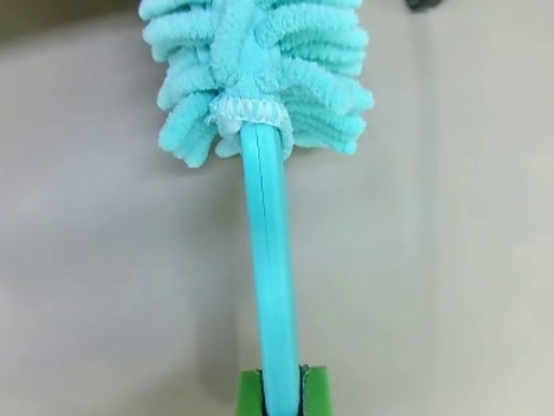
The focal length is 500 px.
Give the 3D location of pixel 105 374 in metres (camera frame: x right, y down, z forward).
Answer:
(-0.071, 0.068, 0.192)

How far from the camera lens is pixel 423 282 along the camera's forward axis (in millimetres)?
219

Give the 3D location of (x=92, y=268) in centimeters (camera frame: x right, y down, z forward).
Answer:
(-7.5, 2.4, 19.4)

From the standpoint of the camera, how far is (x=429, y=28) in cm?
22.8

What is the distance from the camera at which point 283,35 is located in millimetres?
130

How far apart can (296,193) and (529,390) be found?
0.16 meters

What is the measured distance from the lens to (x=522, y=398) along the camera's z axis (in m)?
0.23

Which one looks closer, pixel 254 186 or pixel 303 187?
pixel 254 186

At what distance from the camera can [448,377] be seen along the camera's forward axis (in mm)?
219

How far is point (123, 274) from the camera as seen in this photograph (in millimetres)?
196

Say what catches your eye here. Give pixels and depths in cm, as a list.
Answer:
- duster (250,35): 12.9 cm

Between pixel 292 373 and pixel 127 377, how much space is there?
0.10 meters

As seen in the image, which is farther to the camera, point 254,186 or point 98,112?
point 98,112

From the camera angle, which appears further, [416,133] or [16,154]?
[416,133]

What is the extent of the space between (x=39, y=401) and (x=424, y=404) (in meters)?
0.17

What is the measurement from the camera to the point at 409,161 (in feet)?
0.72

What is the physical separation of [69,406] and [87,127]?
4.63 inches

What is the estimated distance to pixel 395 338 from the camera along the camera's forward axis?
21.5 centimetres
